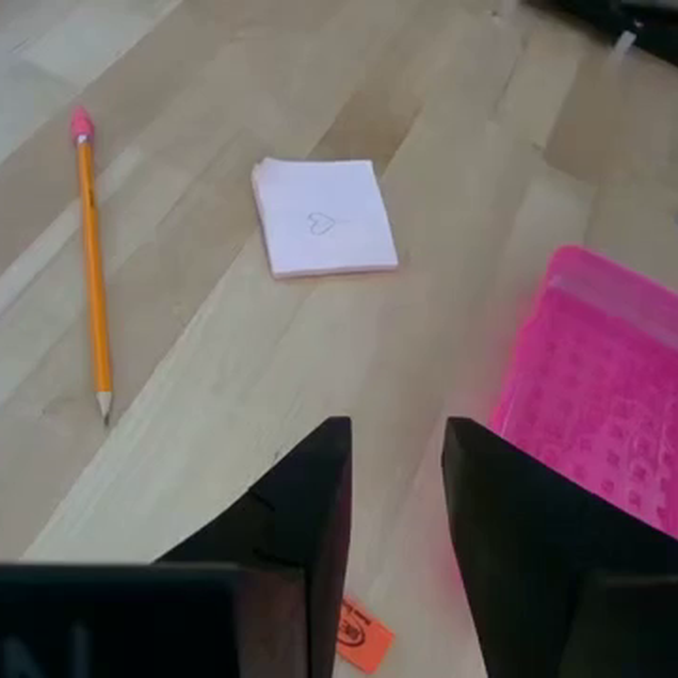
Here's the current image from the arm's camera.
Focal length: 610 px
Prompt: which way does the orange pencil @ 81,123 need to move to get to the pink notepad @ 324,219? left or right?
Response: right

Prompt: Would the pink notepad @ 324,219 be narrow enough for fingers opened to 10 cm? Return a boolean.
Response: true

